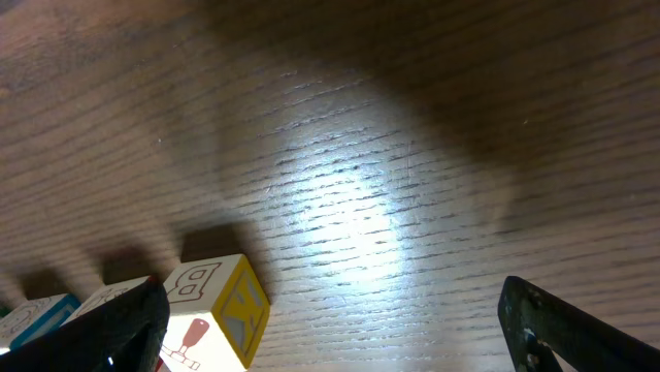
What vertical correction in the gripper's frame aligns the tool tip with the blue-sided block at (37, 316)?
down by 4.1 cm
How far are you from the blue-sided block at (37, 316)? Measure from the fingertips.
approximately 13.7 cm
